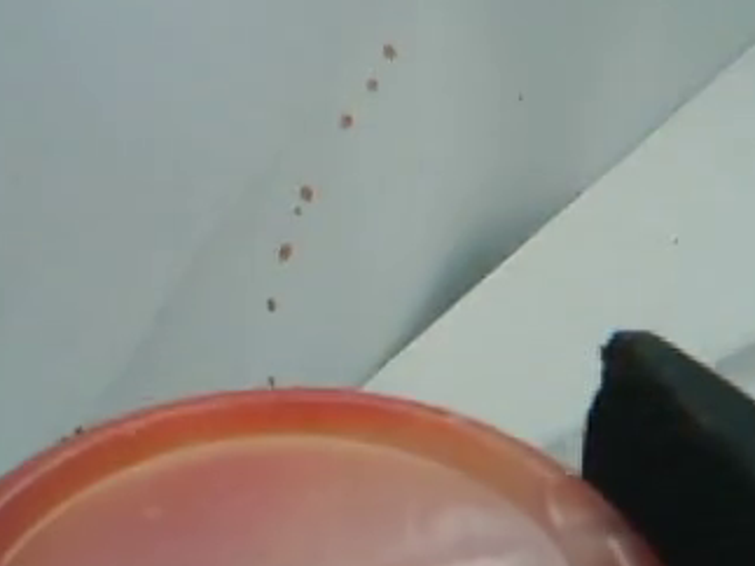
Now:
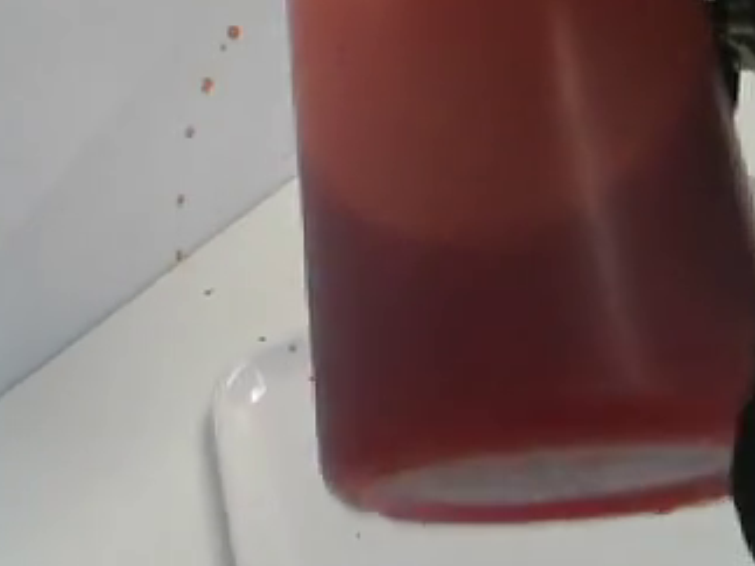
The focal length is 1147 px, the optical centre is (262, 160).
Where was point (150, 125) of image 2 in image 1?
[233, 304]
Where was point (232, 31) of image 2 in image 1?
[312, 201]
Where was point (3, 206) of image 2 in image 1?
[78, 398]
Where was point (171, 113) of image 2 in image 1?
[255, 291]
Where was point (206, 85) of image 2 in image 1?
[291, 260]
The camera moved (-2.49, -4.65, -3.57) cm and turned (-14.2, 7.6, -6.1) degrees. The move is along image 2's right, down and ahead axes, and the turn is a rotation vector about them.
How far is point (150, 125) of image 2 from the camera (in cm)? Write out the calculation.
Match in image 1: (233, 304)
Lens distortion: small
Without the rotation = (233, 304) rotated by (14.2, -7.6, 6.1) degrees = (79, 6)
Shift in y = 6 − 125 = -119 px
Pixels from centre = 6 − 160 = -154 px
Depth = (focal length × move down − pixels from centre × move ahead) ÷ shift = (1147 × (-4.65) − (-154) × (-3.57)) ÷ (-119) = (-5333.55 − 549.78) ÷ (-119) = -5883.33 ÷ (-119) = 49.4 cm
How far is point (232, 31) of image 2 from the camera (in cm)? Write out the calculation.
Match in image 1: (312, 201)
Lens distortion: small
Without the rotation = (312, 201) rotated by (14.2, -7.6, 6.1) degrees = (169, -90)
Shift in y = -90 − 31 = -121 px
Pixels from centre = -90 − 160 = -250 px
Depth = (focal length × move down − pixels from centre × move ahead) ÷ shift = (1147 × (-4.65) − (-250) × (-3.57)) ÷ (-121) = (-5333.55 − 892.5) ÷ (-121) = -6226.05 ÷ (-121) = 51.5 cm
